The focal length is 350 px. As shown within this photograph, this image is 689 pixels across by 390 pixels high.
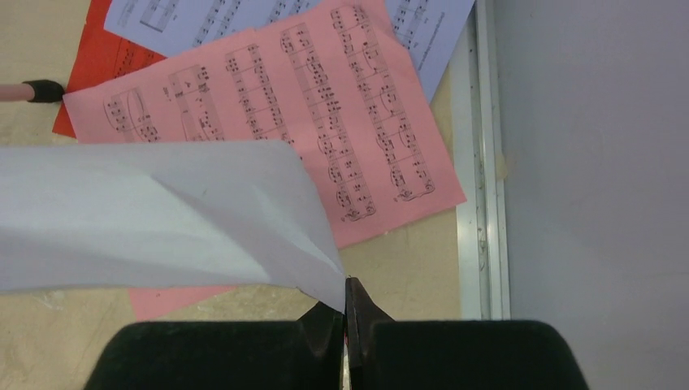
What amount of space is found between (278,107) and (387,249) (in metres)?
0.155

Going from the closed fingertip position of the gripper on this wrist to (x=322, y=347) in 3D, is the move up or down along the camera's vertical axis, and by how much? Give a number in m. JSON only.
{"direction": "up", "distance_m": 0.019}

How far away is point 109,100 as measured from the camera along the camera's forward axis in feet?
1.013

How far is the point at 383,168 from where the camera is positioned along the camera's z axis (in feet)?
0.993

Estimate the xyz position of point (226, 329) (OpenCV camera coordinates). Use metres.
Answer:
(-0.012, 0.012, 0.034)

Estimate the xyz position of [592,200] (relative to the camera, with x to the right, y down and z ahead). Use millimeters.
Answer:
(159, 1, 229)

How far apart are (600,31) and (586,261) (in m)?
0.148

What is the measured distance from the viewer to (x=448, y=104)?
0.313 metres

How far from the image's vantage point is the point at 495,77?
1.113 ft

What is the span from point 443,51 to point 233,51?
18.5 centimetres

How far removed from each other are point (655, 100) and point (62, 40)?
1.467 ft

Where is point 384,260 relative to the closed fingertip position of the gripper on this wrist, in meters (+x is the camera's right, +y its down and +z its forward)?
(0.031, 0.016, 0.155)

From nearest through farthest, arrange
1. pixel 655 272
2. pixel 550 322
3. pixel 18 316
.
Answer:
1. pixel 655 272
2. pixel 550 322
3. pixel 18 316

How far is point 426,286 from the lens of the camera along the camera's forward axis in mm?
300

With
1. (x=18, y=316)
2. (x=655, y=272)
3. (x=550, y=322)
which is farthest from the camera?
(x=18, y=316)

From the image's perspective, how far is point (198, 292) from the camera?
298 millimetres

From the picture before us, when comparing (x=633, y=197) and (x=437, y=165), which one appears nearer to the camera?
(x=633, y=197)

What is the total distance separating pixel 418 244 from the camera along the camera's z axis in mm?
302

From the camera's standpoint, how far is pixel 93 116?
308 mm

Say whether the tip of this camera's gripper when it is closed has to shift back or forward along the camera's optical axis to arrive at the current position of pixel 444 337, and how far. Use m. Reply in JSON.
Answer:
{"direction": "back", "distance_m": 0.113}

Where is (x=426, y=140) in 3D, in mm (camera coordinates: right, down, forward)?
(65, -51, 303)

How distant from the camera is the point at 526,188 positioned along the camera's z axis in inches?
12.14

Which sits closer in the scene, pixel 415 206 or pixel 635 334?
pixel 635 334

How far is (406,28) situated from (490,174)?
15.4 cm

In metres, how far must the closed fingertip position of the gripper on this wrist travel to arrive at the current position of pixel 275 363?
0.117

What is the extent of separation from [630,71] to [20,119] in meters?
0.463

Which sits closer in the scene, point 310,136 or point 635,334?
point 635,334
